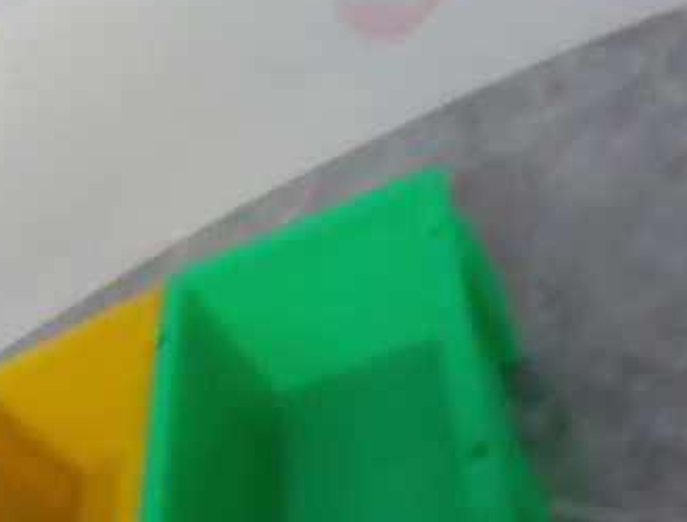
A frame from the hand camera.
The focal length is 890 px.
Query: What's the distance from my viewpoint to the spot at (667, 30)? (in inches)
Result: Somewhere near 17.4 inches.
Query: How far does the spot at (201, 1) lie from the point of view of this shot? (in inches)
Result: That's 16.9 inches.
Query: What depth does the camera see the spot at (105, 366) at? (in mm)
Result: Estimated at 374 millimetres.
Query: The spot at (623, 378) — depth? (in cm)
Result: Its depth is about 31.3 centimetres.
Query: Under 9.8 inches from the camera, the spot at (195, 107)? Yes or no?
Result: No.
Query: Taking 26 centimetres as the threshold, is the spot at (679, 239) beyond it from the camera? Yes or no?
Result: Yes.
